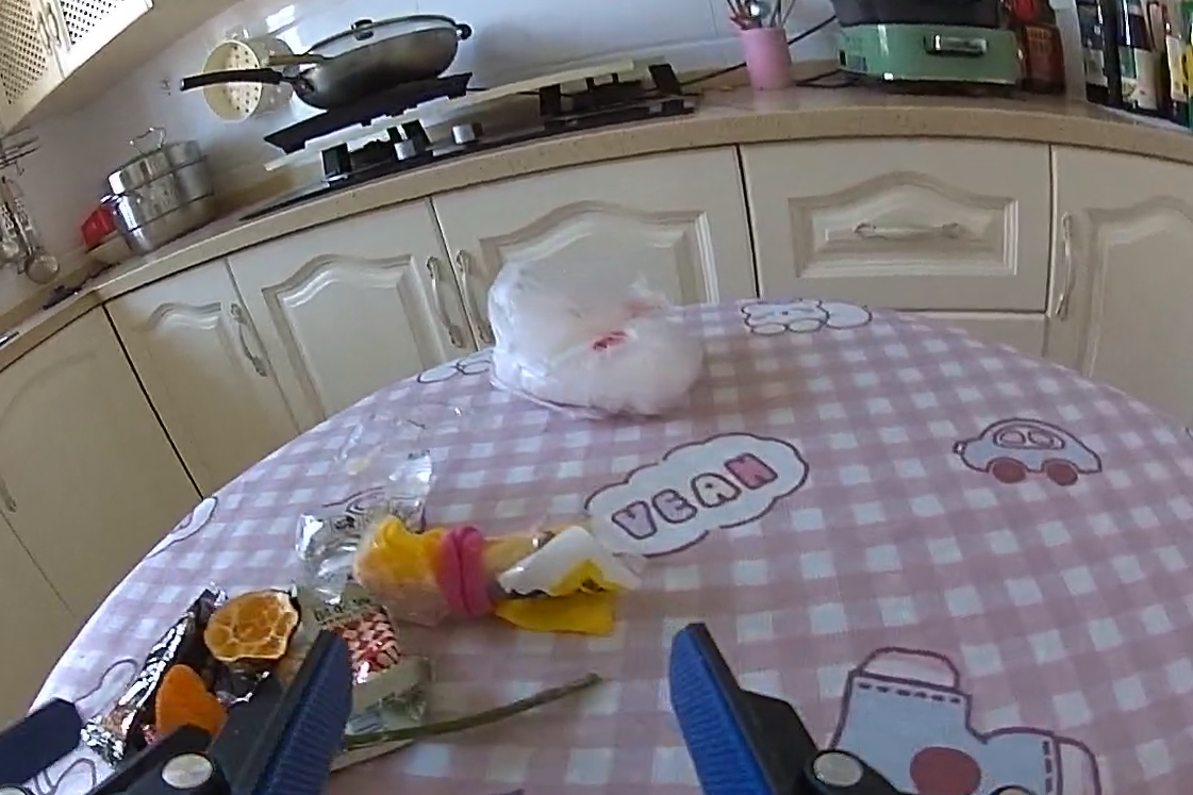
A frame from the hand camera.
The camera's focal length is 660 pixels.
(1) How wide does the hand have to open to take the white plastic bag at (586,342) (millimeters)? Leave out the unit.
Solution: 106
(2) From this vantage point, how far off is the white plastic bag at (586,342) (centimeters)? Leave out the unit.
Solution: 30.2
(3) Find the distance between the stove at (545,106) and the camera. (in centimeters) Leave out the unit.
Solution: 96.9
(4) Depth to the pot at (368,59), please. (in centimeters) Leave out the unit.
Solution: 91.8
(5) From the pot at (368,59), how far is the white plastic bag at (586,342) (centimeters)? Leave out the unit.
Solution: 92.3
